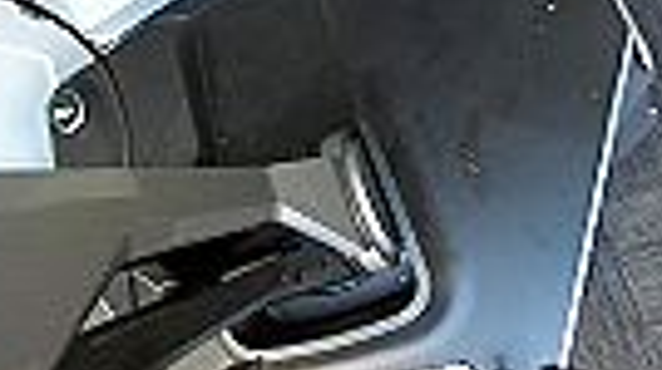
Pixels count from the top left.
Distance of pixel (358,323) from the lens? 39.8 centimetres.
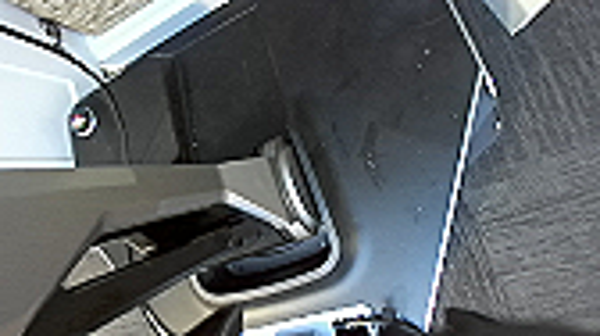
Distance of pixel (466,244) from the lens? 62.6 centimetres.
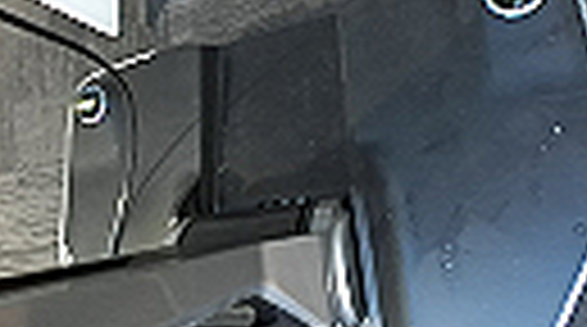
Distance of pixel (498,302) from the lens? 34.7 centimetres.
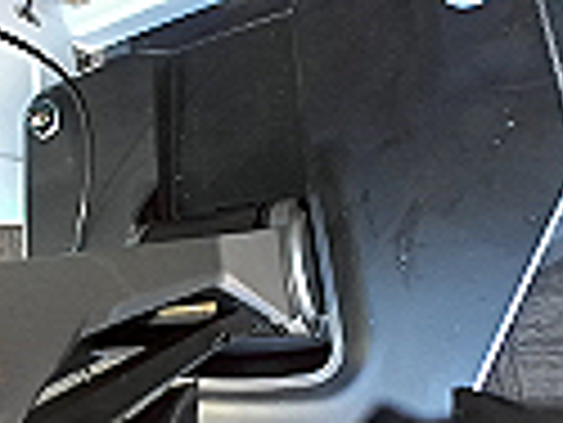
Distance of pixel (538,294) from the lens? 60.9 centimetres.
